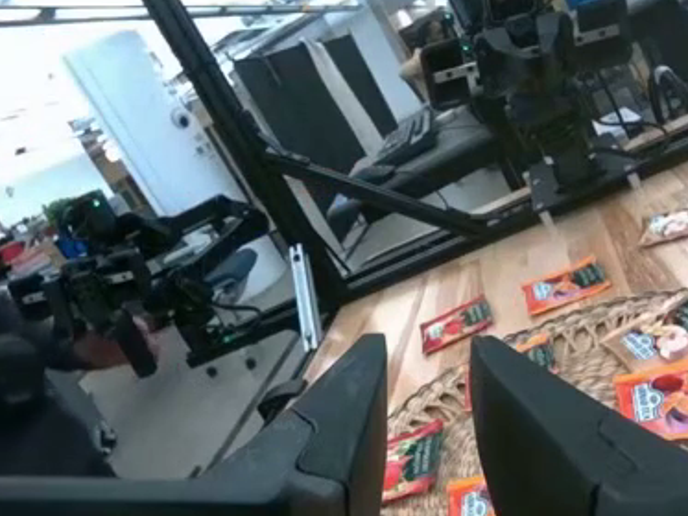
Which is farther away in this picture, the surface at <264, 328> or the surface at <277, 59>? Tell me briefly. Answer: The surface at <277, 59> is the farther one.
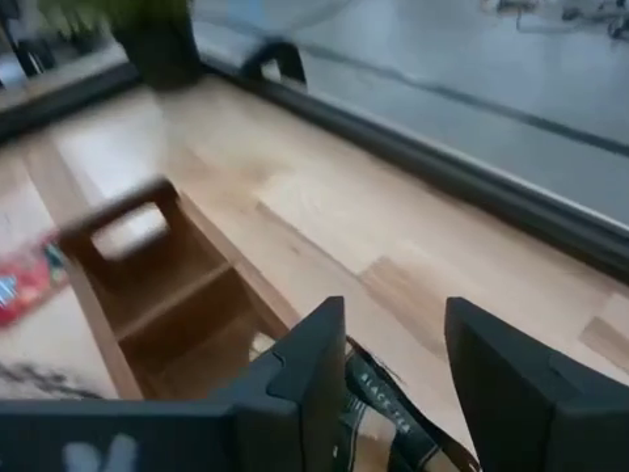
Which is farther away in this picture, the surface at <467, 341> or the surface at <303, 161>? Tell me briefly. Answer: The surface at <303, 161> is the farther one.
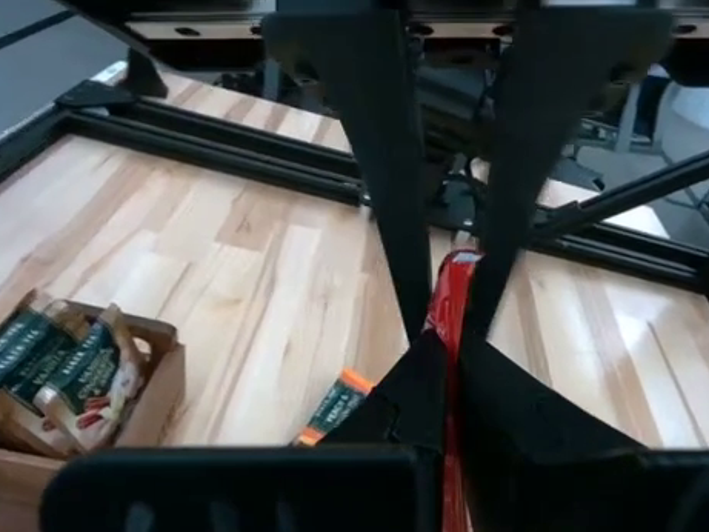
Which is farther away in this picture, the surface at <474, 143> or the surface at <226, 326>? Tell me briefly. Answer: The surface at <474, 143> is the farther one.
